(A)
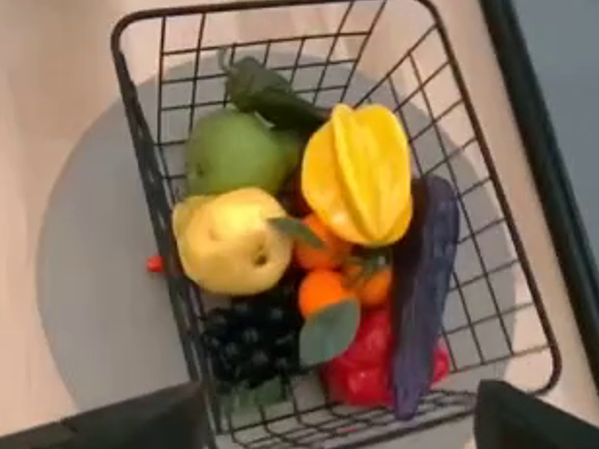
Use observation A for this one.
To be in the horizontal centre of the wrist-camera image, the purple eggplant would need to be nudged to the left.
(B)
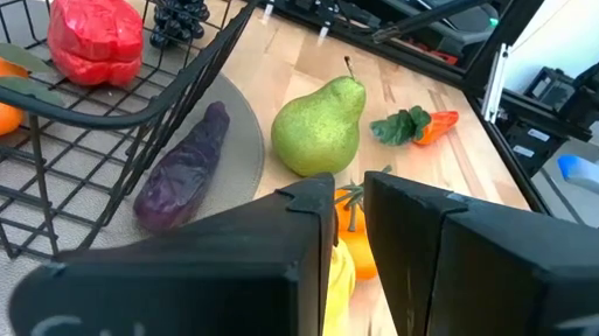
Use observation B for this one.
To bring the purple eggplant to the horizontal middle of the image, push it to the right.
